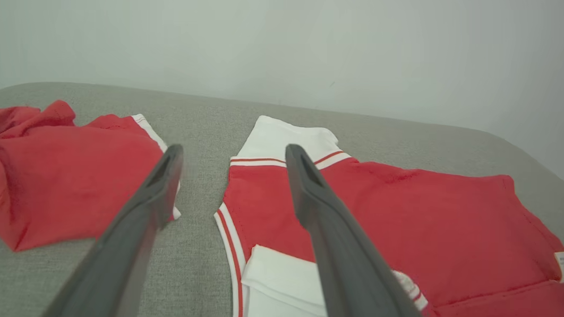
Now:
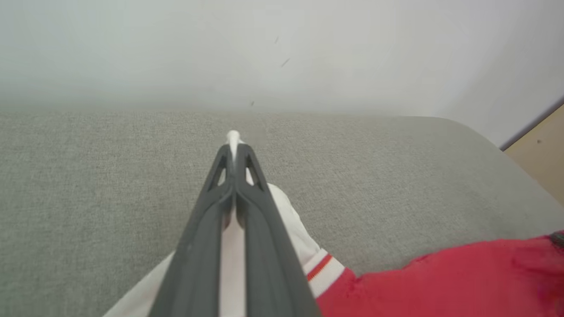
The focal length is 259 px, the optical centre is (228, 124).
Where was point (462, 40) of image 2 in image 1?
[487, 64]
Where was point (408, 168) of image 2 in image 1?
[416, 139]
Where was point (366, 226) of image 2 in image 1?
[372, 152]
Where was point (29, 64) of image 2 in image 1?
[177, 79]
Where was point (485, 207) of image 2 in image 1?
[479, 167]
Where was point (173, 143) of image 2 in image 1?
[262, 109]
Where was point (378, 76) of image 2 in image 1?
[412, 94]
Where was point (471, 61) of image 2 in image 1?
[504, 83]
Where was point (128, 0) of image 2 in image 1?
[235, 43]
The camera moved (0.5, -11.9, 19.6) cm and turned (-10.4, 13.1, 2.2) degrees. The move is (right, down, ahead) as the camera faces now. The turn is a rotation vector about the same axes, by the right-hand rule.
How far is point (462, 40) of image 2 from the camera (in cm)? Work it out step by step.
Match in image 1: (487, 64)
Lens distortion: too large to triangulate
Estimated depth: about 52.2 cm
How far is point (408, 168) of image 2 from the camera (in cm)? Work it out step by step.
Match in image 1: (416, 139)
Lens distortion: small
Corrected for the turn = (416, 139) rotated by (10.4, -13.1, -2.2) degrees = (338, 87)
Disparity in y = 87 - 168 = -81 px
Pixels from centre = 87 - 124 = -37 px
Depth = (focal length * move down - pixels from centre * move ahead) / disparity = (259 * (-11.9) - (-37) * 19.6) / (-81) = (-3082.1 - (-725.2)) / (-81) = -2356.9 / (-81) = 29.1 cm
